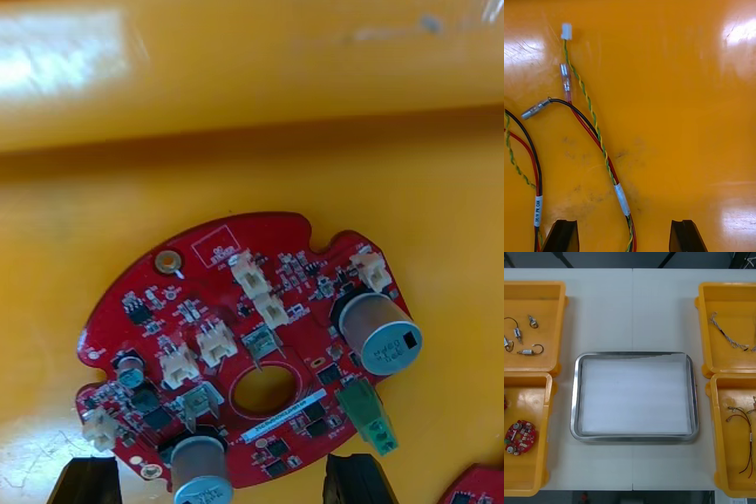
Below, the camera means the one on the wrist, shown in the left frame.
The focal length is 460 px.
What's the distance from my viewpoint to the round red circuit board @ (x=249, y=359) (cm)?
Around 12.4 centimeters.

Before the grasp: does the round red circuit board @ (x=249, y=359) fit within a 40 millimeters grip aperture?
No.

